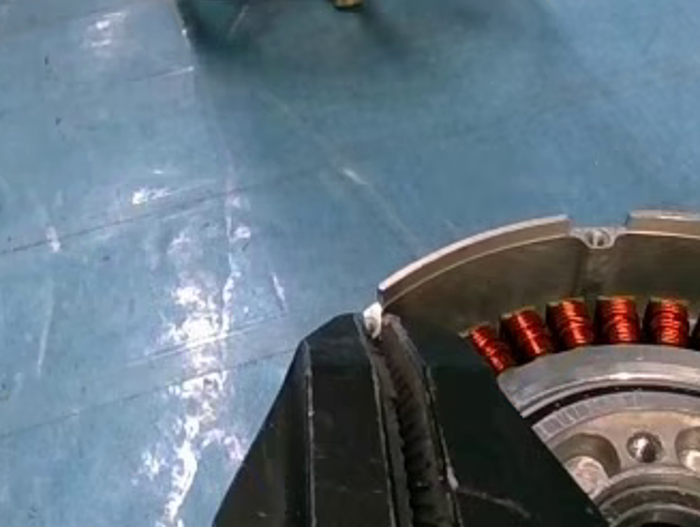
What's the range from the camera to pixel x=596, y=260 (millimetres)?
Approx. 126 mm.
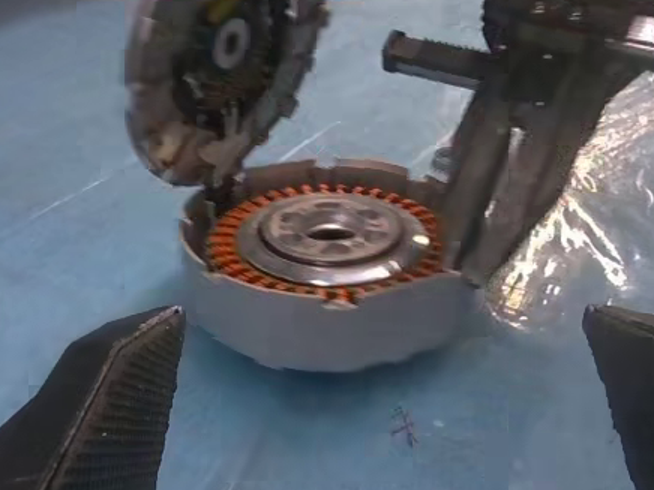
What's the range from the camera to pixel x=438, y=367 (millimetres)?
Approx. 185 mm.
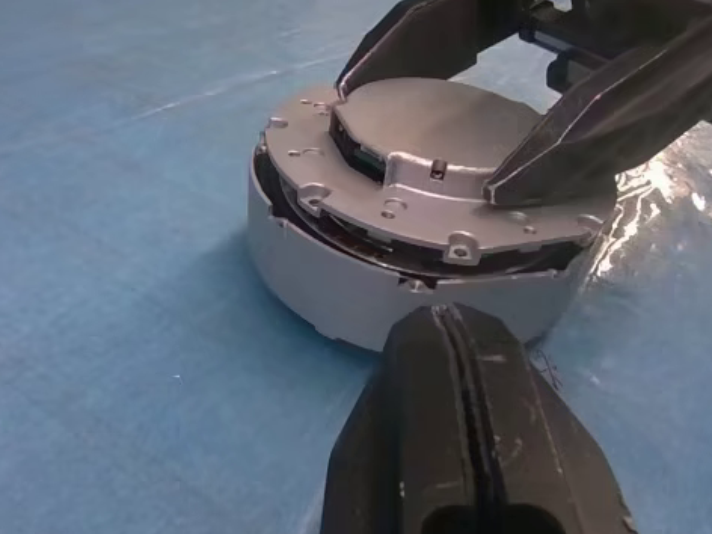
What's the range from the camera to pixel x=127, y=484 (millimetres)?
Approx. 123 mm.
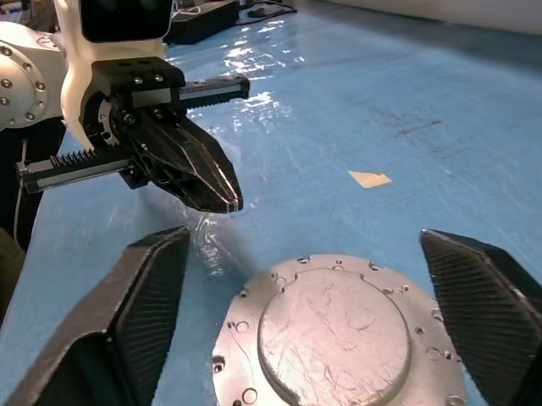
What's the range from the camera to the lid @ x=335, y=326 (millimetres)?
Approx. 127 mm.
